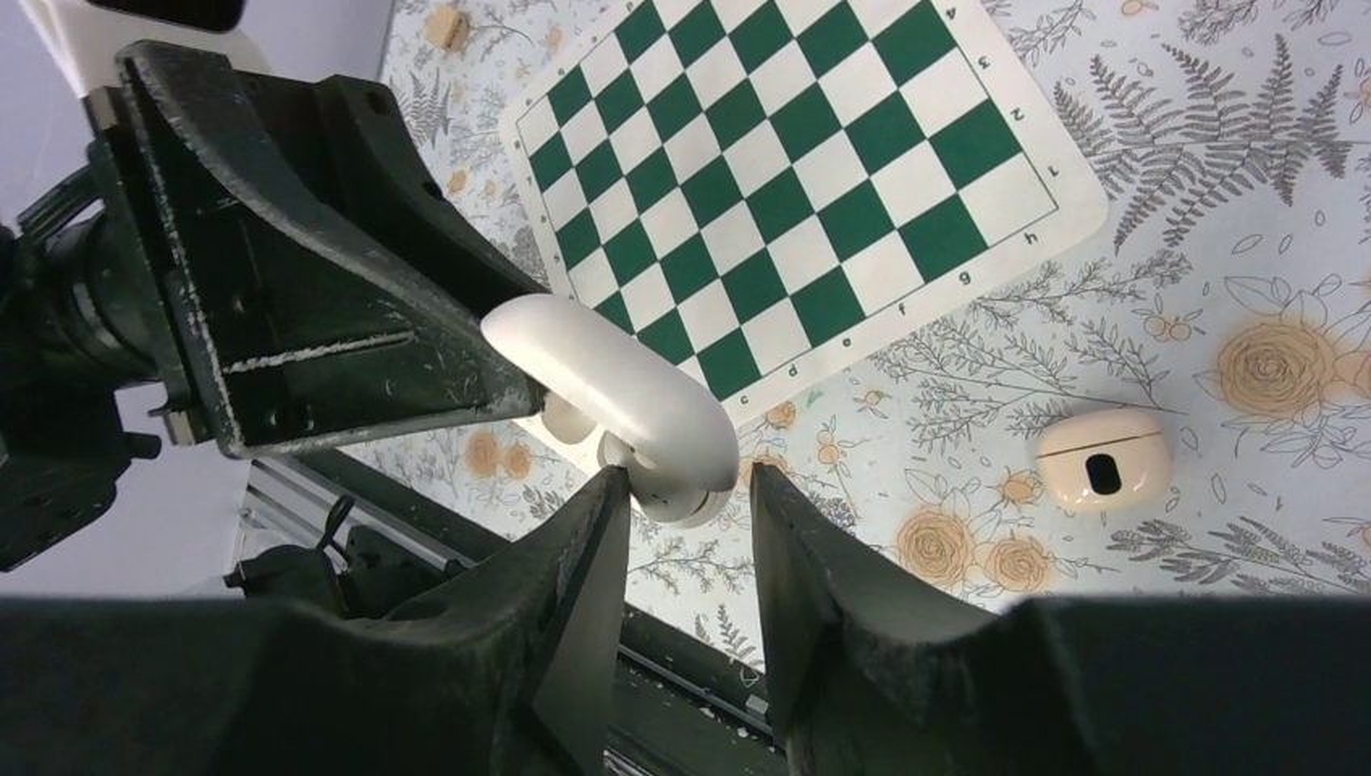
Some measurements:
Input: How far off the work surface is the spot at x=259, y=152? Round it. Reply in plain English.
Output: Its height is 12 inches.
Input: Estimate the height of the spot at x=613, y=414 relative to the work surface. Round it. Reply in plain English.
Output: It's 11 inches up.
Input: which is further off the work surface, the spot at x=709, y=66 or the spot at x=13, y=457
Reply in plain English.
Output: It's the spot at x=13, y=457.
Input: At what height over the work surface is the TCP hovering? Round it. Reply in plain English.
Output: I'd estimate 10 inches.
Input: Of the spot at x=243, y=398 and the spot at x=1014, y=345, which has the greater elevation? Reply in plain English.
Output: The spot at x=243, y=398 is higher.
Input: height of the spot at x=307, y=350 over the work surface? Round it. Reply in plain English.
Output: It's 12 inches up.
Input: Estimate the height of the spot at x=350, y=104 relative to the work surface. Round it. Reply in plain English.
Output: Its height is 11 inches.
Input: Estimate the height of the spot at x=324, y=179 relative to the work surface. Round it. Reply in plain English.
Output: Its height is 11 inches.
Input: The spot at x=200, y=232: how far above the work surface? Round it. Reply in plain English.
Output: It's 12 inches up.
